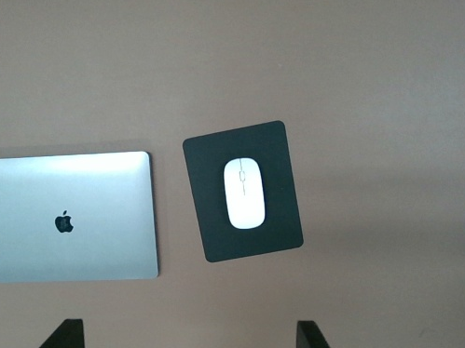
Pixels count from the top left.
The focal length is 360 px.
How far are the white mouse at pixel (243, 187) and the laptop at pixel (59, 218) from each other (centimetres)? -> Approximately 30.8 cm.
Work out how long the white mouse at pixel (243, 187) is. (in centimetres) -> It's 11.2 cm long.
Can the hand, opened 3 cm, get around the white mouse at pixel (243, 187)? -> No.
